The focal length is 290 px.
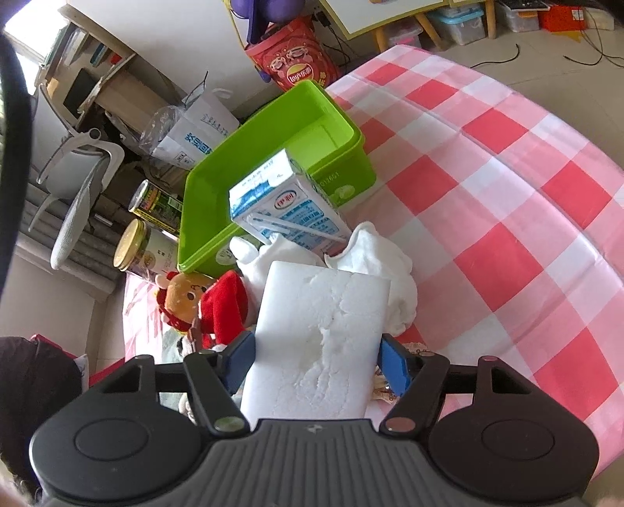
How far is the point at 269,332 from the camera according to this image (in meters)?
0.13

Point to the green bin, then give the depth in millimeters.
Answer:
(273,129), 403 millimeters

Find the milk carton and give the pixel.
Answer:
(289,207)

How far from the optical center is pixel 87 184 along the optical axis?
2.754ft

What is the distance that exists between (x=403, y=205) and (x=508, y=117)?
0.17 meters

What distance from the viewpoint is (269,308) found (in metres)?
0.14

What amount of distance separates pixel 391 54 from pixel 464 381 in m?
0.52

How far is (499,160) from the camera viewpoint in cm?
22.1

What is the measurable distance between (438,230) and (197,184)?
37.0 centimetres

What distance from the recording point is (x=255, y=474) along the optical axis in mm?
41

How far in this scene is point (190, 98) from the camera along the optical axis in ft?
3.29

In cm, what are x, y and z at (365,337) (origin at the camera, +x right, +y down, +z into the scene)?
(2.3, 3.0, 12.9)

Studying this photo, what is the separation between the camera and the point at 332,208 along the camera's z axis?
0.24 meters

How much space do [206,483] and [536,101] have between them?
3.046 feet

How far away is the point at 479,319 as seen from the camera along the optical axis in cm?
18.7

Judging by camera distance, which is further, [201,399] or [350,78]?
[350,78]

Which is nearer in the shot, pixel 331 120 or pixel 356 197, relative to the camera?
pixel 356 197

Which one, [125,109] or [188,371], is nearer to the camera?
[188,371]

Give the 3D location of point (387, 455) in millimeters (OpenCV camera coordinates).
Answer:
(14, 36, 47)
